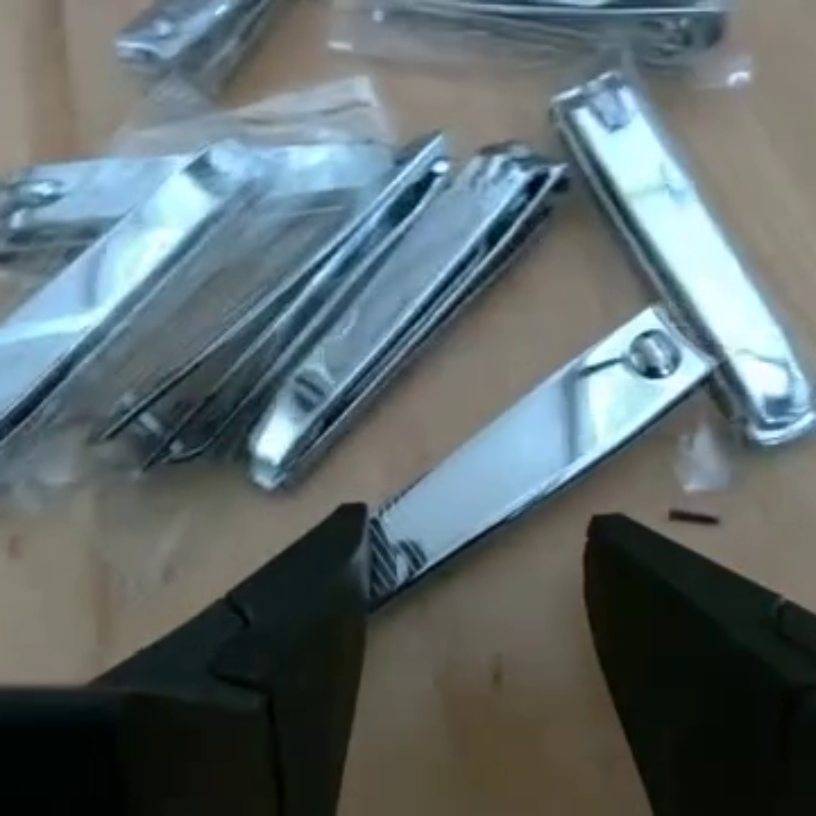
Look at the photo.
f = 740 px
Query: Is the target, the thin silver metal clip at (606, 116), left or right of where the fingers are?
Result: right
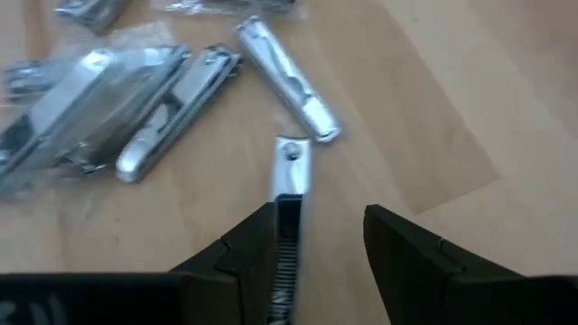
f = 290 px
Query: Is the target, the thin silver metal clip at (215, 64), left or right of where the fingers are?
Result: left
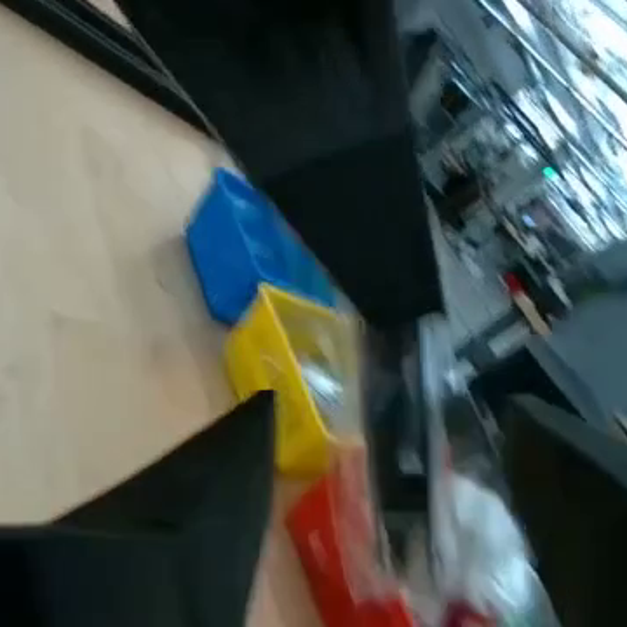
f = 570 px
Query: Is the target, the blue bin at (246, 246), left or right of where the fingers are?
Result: left
